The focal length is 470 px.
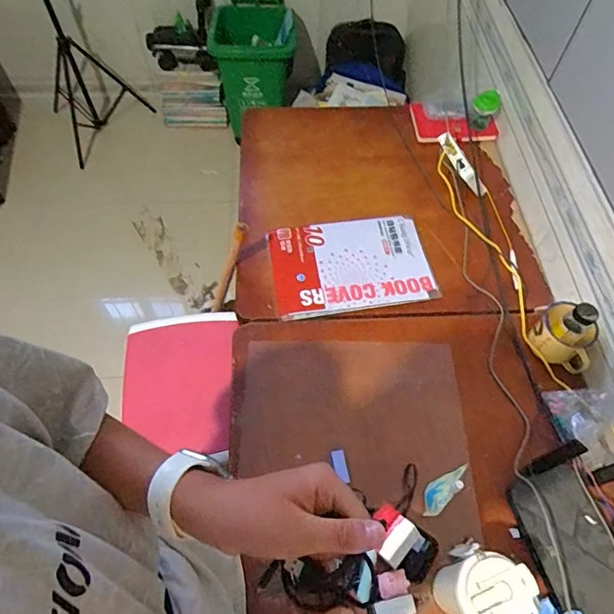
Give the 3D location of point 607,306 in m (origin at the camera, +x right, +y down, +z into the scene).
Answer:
(0.555, -0.001, 0.863)

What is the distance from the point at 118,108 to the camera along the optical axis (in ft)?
7.252

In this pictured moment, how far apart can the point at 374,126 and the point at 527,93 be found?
1.239 ft

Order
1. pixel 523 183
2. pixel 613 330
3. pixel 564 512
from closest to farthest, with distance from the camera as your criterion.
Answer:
1. pixel 564 512
2. pixel 613 330
3. pixel 523 183

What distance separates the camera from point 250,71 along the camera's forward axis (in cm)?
187.2

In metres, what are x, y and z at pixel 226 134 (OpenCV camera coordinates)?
(-0.393, -0.846, 2.294)

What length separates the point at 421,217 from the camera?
1.087 metres

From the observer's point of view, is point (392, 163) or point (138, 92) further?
point (138, 92)

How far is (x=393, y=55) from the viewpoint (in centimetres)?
204.6

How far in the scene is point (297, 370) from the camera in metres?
0.906

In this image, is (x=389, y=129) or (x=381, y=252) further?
(x=389, y=129)

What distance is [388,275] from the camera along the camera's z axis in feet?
3.322

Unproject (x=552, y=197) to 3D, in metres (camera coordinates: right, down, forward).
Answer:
(0.539, -0.242, 1.026)

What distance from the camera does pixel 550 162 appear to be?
3.474ft

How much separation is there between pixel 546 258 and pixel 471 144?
1.311 ft

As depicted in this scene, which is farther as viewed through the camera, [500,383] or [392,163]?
[392,163]

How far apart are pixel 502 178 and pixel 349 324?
605 mm

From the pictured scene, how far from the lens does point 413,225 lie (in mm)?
1075

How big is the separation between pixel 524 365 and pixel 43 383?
845 mm

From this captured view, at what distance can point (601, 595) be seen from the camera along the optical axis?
2.315 feet

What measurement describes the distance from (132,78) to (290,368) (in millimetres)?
1842

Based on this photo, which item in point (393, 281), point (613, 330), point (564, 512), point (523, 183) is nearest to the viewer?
point (564, 512)

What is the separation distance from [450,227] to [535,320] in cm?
27.4
